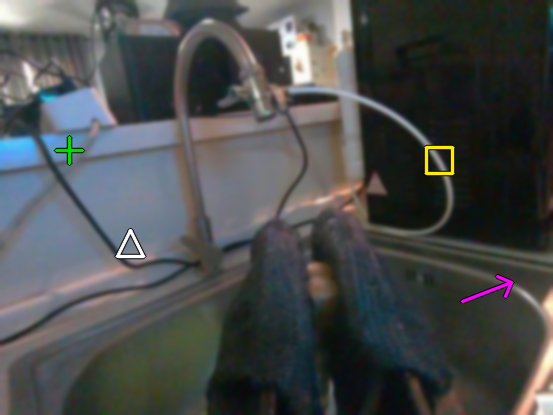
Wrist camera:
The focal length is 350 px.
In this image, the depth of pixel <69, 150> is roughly 41.9 centimeters.
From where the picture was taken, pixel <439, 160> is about 43.8 centimeters away.
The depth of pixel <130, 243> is 50.1 centimeters.
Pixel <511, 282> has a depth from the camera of 42.0 centimeters.
